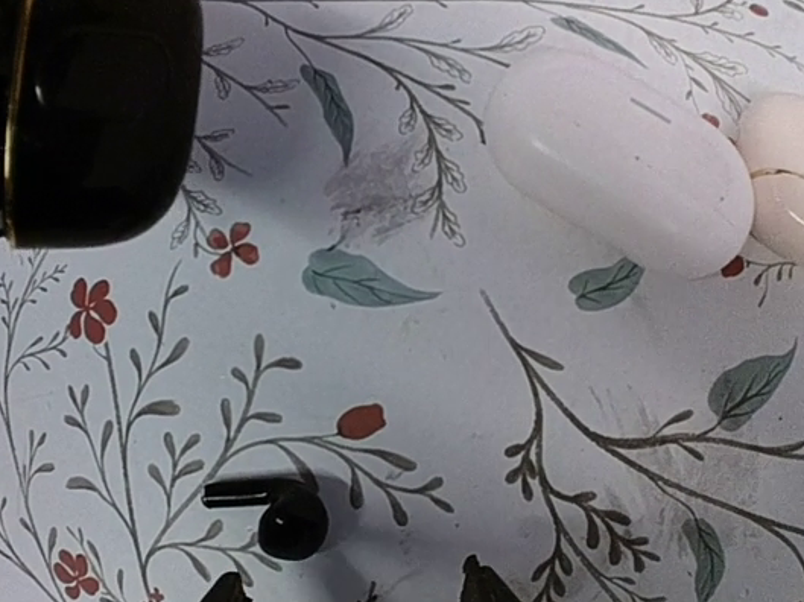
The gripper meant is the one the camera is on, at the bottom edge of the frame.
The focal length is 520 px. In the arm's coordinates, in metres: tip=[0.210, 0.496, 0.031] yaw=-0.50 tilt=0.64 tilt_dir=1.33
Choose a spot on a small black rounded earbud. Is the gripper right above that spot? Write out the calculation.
Small black rounded earbud: pixel (294, 525)
Where the gripper would land: (370, 568)
Gap right in the picture ≈ -0.016 m
Gap up in the picture ≈ 0.012 m
Picture right, in the arm's axes = (cos(yaw), sin(yaw)) = (cos(-0.50), sin(-0.50)) = (0.878, -0.479)
Picture up, in the arm's axes = (-sin(yaw), cos(yaw)) = (0.479, 0.878)
Move = gap right × picture right + gap up × picture up = -0.016 × (0.878, -0.479) + 0.012 × (0.479, 0.878) = (-0.008, 0.018) m
Target = tip + move = (0.210, 0.496) + (-0.008, 0.018) = (0.202, 0.514) m
Length of the move = √((-0.008)² + 0.018²) = 0.01970 m
Lined up (within 0.02 m)? 0.01970 < 0.02, so yes
